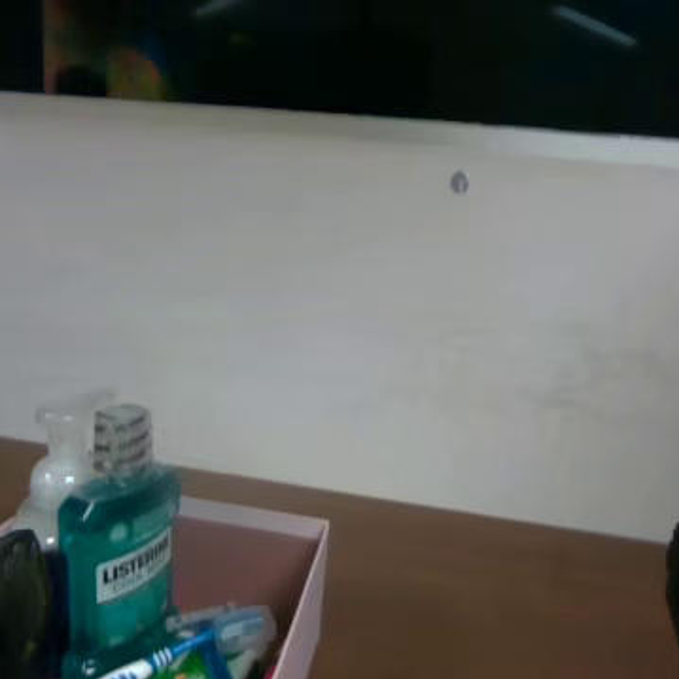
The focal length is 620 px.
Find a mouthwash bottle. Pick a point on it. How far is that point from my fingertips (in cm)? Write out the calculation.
Where the fingertips would meet: at (341, 563), depth ≈ 9.5 cm
Mouthwash bottle: at (118, 511), depth ≈ 33.9 cm
Ahead = object depth − fingertip depth = 33.9 − 9.5 = 24.4 cm
Right of the fingertips ≈ -12.4 cm
Down from the fingertips ≈ 6.1 cm
Distance = √(ahead² + right² + down²) = √(24.4² + (-12.4)² + 6.1²) = 28.0 cm
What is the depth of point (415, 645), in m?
0.443
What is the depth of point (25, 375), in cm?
70.9
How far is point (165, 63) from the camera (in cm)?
63.9
